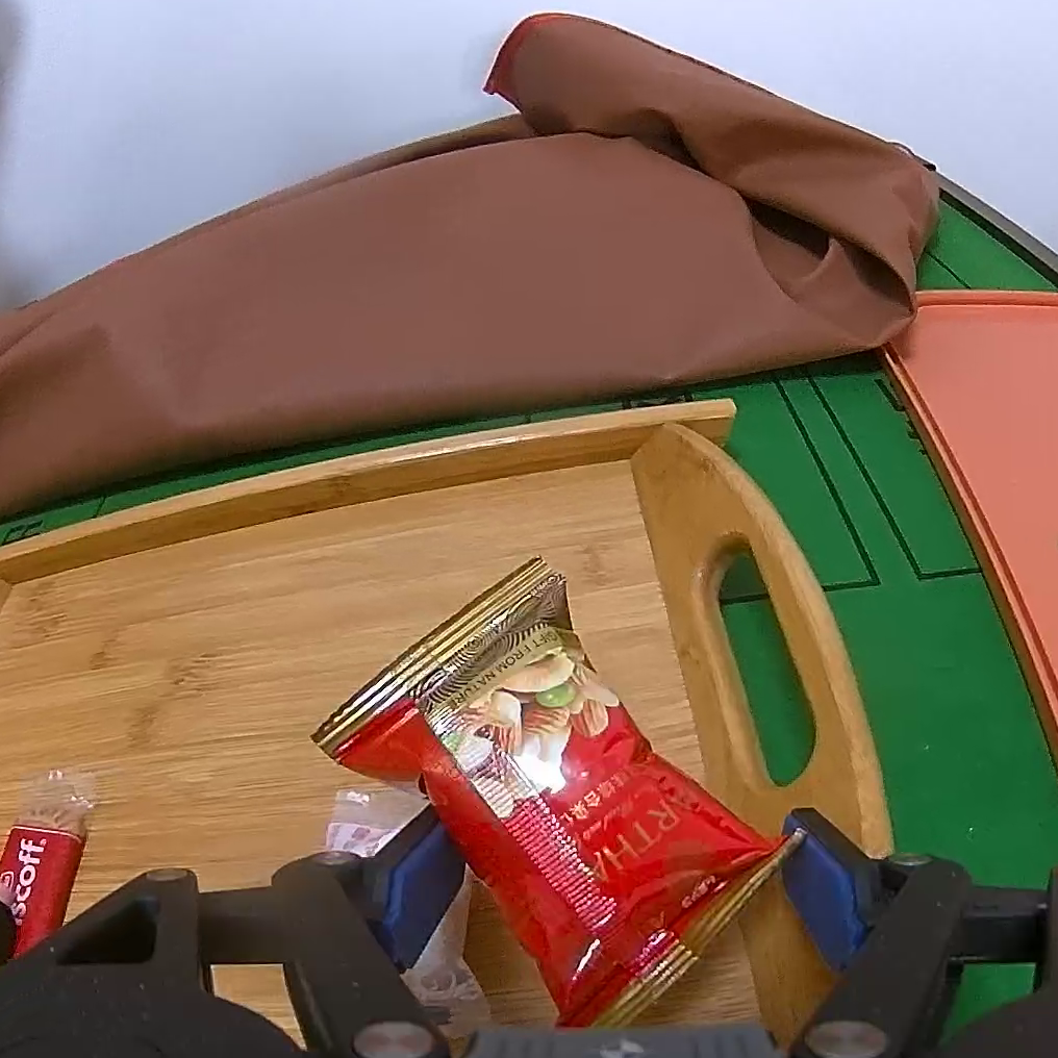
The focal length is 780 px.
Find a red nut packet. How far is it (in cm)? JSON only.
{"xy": [607, 859], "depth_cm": 12.2}
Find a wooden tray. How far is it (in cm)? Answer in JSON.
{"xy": [167, 648], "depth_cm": 24.4}
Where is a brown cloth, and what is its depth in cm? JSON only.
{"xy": [659, 225], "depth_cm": 36.0}
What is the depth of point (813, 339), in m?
0.331
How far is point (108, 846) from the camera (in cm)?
19.2
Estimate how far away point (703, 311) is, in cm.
33.3
